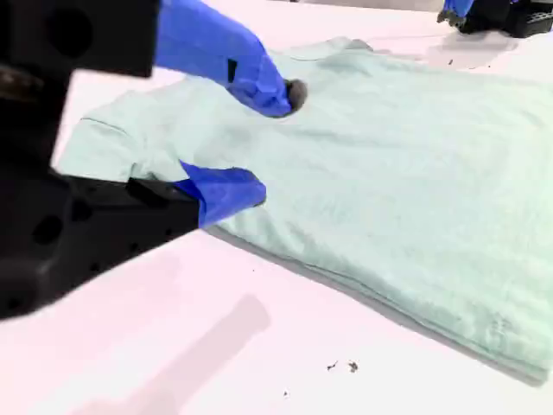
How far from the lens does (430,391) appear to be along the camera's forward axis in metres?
0.106

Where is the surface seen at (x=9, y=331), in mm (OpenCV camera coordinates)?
(-92, 47, 123)

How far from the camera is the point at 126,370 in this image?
0.113 m

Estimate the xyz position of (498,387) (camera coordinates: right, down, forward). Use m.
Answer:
(0.056, 0.057, 0.105)

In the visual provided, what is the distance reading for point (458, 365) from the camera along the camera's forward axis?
0.111m

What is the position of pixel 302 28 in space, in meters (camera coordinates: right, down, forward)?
(0.006, -0.156, 0.312)

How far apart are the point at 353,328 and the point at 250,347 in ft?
0.107

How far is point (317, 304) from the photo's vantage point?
4.85 inches

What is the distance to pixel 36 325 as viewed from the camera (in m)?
0.124

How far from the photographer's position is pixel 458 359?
11.2cm

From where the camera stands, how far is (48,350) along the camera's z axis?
0.118 metres

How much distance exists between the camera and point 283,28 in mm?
314

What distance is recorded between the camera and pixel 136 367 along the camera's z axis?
11.3cm
